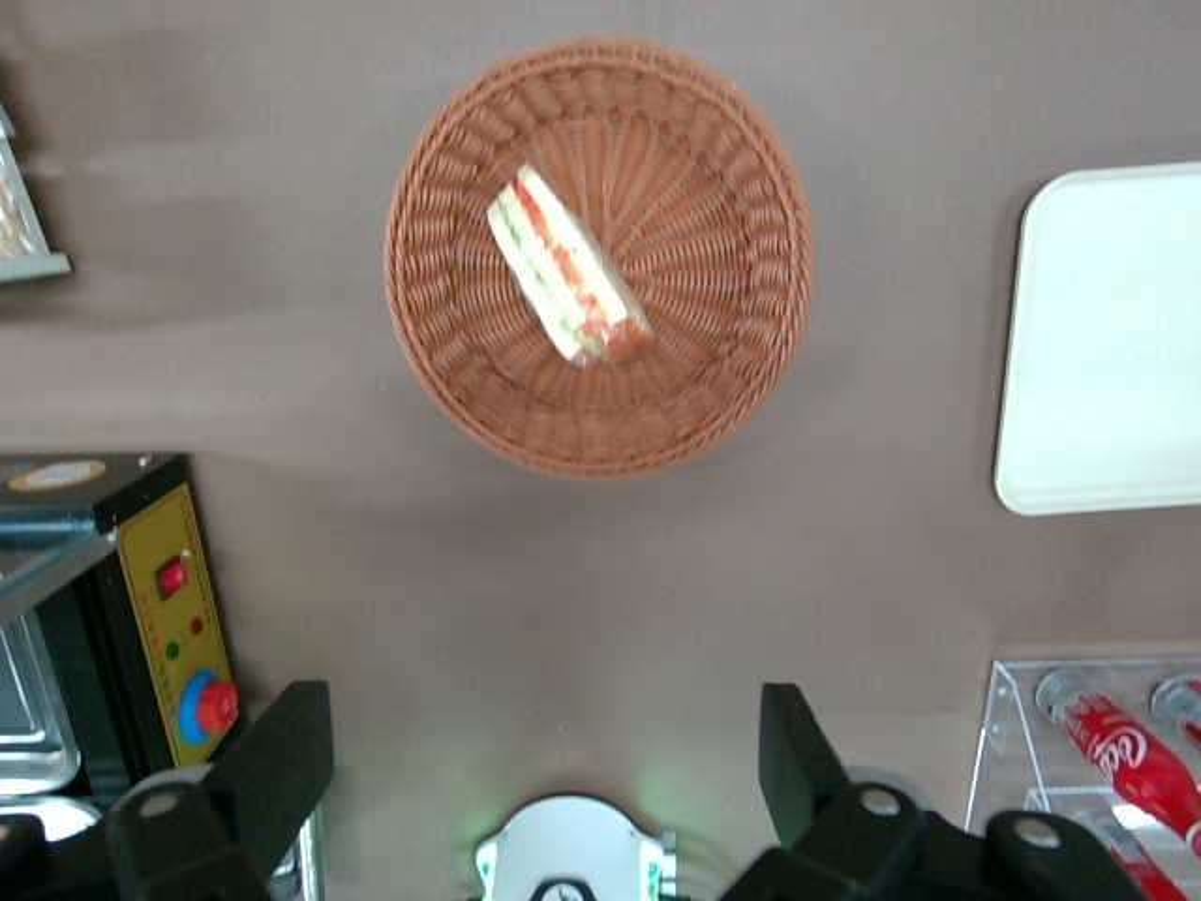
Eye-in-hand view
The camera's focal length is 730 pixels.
Side to side, the width of the reddish-brown wicker basket is about 28.9cm.
Along the camera's viewing axis, the reddish-brown wicker basket is 51.3cm out.
